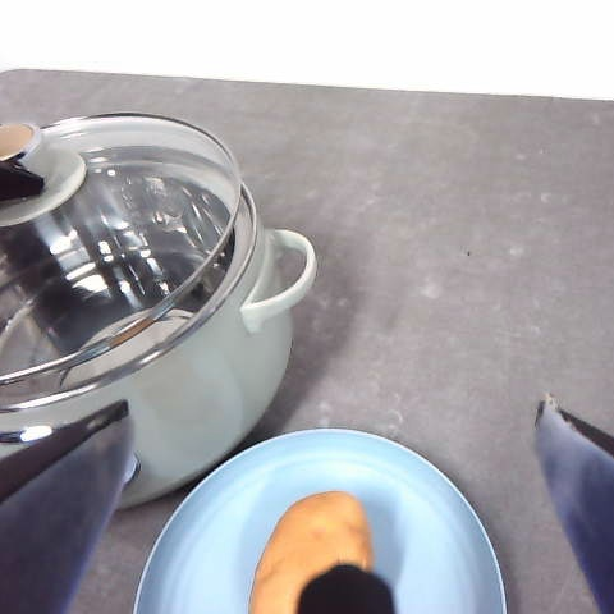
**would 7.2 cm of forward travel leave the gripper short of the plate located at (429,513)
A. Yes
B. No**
A

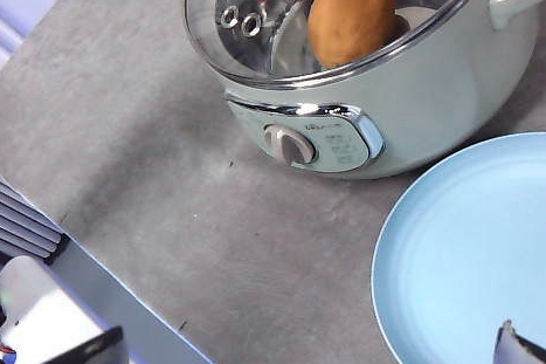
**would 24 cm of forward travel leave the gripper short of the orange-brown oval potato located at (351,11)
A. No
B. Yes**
B

